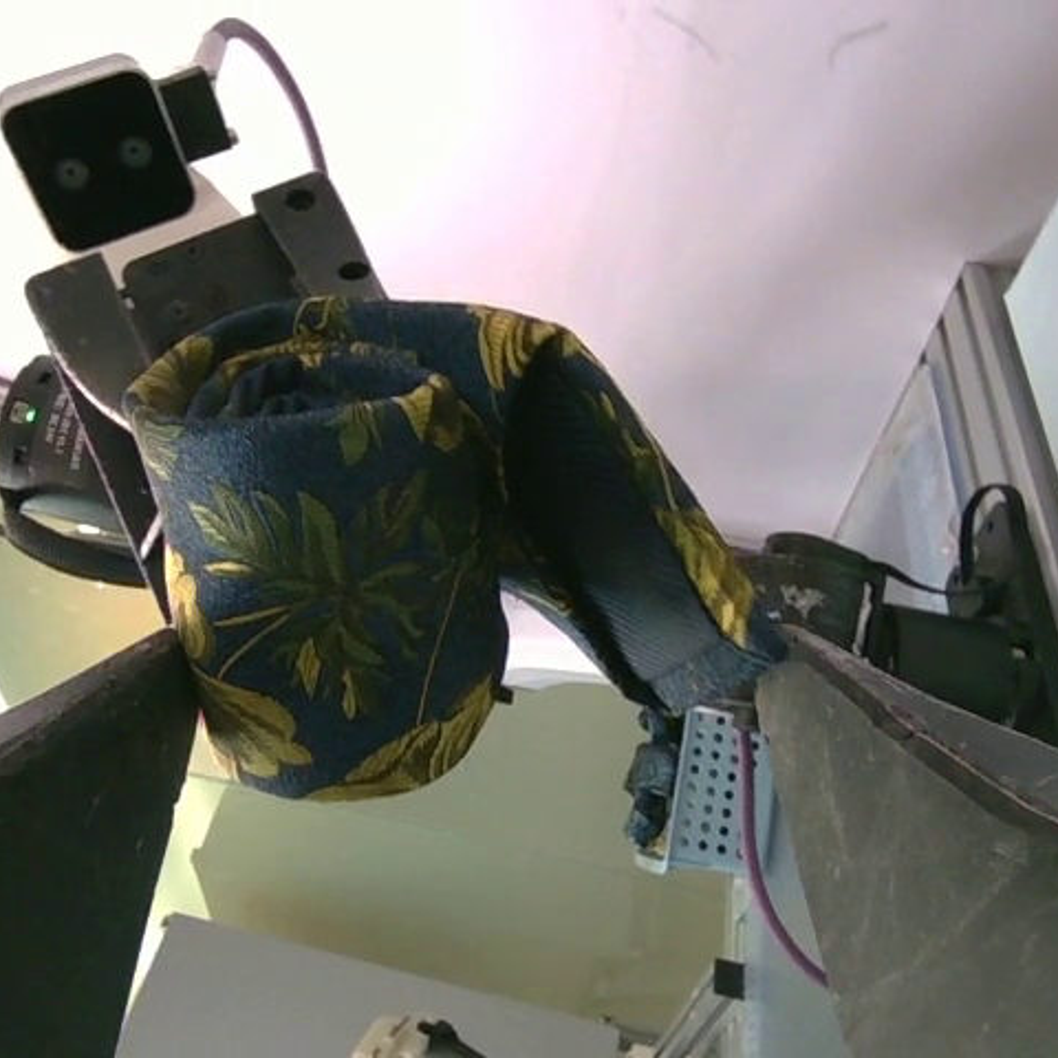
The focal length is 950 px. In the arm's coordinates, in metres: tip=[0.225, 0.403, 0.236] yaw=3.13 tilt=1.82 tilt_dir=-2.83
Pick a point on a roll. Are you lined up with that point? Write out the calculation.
Roll: at (331, 552)
Going straight down, the gripper lands at: (623, 682)
Offset right in the image ≈ 0.000 m
Offset up in the image ≈ -0.029 m (measured parallel to the ground, though from here the point appears above the landing spot)
Image right, in the arm's axes = (cos(yaw), sin(yaw)) = (cos(3.13), sin(3.13)) = (-1.000, 0.012)
Image up, in the arm's axes = (-sin(yaw), cos(yaw)) = (-0.012, -1.000)
Move = offset right × image right + offset up × image up = 0.000 × (-1.000, 0.012) + (-0.029) × (-0.012, -1.000) = (0.000, 0.029) m
New position = tip + move = (0.225, 0.403) + (0.000, 0.029) = (0.225, 0.432) m
Distance to move = √(0.000² + 0.029²) = 0.029 m
Lined up (within 0.02 m)? 0.029 ≥ 0.02, so no
